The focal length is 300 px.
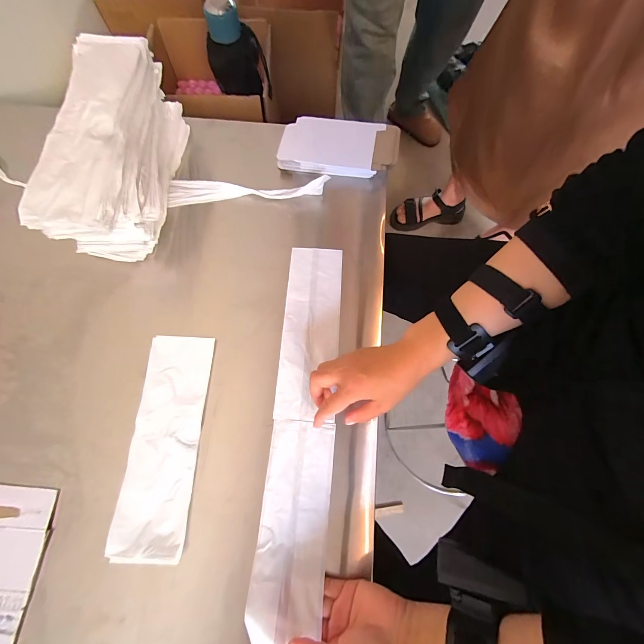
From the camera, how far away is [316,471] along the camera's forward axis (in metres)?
0.360

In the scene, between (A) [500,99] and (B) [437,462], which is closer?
(A) [500,99]

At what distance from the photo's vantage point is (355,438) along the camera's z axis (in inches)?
14.66

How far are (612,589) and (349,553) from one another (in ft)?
0.767

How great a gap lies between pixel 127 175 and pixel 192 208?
4.73 inches

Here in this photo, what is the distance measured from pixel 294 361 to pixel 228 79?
0.725m

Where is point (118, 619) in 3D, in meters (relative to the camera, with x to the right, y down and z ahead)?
(-0.215, 0.315, 0.317)

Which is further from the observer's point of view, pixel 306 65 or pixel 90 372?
pixel 306 65

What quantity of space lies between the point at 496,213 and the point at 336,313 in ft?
2.200

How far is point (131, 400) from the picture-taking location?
39.0cm

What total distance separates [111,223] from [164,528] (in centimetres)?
35.9

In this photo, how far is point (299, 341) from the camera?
0.415 m

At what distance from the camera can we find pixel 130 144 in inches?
15.25

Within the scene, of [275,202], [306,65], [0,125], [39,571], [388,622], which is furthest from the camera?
[306,65]

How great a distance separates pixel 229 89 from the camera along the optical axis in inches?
28.81

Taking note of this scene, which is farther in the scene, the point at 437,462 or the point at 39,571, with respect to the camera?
the point at 437,462

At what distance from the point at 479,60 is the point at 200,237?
0.704m

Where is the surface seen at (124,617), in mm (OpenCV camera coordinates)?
(-209, 312, 317)

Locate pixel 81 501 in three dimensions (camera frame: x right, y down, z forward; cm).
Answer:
(-28.3, 21.1, 35.2)

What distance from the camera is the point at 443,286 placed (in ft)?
1.609

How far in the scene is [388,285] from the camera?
51.5 cm

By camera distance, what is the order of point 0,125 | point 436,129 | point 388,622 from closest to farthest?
point 388,622
point 0,125
point 436,129

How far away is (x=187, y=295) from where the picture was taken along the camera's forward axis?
432 millimetres
